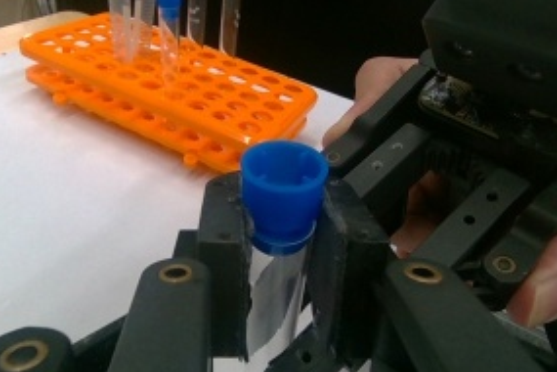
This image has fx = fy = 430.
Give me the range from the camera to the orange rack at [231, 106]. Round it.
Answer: about 34 cm
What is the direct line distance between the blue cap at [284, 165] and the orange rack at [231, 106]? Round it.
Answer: about 25 cm
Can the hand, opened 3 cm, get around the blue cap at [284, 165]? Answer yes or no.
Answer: yes
